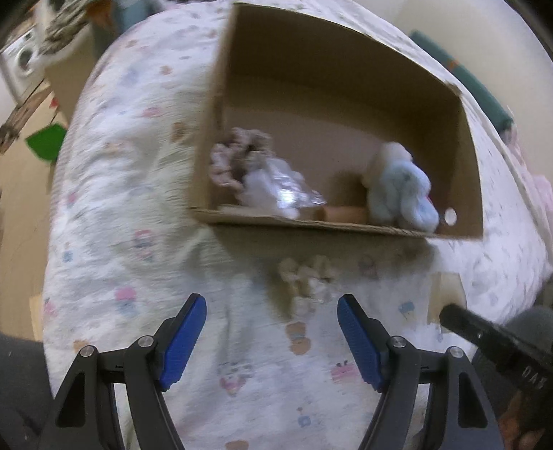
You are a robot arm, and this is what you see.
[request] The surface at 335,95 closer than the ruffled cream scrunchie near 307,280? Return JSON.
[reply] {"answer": false}
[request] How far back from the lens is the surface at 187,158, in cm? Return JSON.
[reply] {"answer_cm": 20.7}
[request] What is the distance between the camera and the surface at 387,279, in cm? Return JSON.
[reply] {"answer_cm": 20.7}
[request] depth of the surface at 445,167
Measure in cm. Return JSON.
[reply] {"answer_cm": 22.2}
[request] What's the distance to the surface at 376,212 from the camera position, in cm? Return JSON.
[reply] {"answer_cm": 20.9}
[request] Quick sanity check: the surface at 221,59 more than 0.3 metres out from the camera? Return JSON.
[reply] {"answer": false}
